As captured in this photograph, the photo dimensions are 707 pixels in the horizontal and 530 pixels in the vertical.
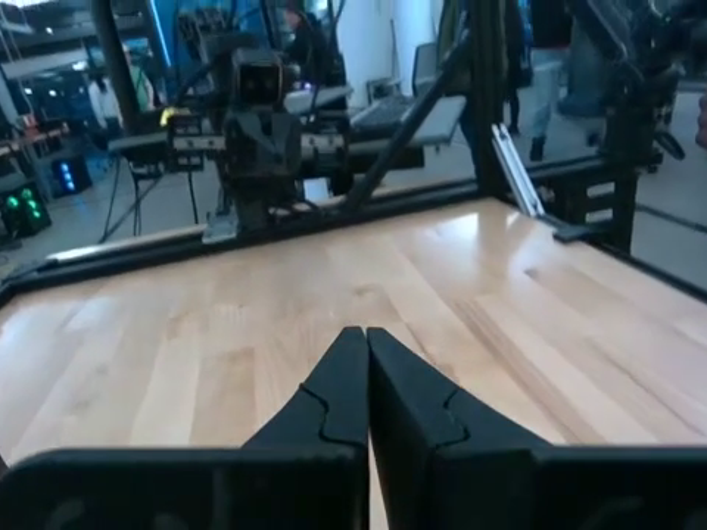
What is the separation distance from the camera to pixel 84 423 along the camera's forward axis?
366 mm

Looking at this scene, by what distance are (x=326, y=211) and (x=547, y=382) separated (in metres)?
0.462

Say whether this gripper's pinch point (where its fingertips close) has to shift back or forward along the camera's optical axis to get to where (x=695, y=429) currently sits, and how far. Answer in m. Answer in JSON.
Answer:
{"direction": "forward", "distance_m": 0.178}

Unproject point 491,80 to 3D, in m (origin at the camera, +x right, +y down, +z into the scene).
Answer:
(0.196, -0.265, 0.698)

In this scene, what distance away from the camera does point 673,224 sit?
102.44 inches

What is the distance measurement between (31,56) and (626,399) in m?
5.761

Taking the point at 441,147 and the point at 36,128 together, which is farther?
the point at 36,128

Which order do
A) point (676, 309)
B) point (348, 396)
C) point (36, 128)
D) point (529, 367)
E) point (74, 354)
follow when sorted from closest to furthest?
1. point (348, 396)
2. point (529, 367)
3. point (676, 309)
4. point (74, 354)
5. point (36, 128)

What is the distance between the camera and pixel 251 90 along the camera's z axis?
46.6cm

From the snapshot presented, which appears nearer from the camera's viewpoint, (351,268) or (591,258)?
(591,258)

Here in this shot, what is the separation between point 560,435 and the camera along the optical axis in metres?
0.296

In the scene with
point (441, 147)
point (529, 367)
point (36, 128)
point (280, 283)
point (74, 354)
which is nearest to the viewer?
point (529, 367)

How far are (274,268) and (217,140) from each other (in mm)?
200

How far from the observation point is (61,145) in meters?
4.650

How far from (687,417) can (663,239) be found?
8.348 feet

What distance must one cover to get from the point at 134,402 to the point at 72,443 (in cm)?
5.4

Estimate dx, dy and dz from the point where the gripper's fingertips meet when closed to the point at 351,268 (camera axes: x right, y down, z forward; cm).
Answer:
(-0.7, -1.6, 46.7)

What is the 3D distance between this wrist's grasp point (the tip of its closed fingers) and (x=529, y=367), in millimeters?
286

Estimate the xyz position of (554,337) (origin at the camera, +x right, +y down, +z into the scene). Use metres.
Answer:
(0.159, 0.058, 0.390)

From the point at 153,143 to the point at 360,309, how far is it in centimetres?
81.4

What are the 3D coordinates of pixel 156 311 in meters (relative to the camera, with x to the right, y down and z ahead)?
(-0.231, 0.054, 0.543)

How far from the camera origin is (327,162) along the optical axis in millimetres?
512

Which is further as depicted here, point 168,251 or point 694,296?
point 168,251

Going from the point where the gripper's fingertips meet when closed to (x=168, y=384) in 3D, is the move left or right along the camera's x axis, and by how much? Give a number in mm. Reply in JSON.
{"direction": "left", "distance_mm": 162}

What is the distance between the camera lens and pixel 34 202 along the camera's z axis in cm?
442.9

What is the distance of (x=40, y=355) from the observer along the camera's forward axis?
1.569 ft

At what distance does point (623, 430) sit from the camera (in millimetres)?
293
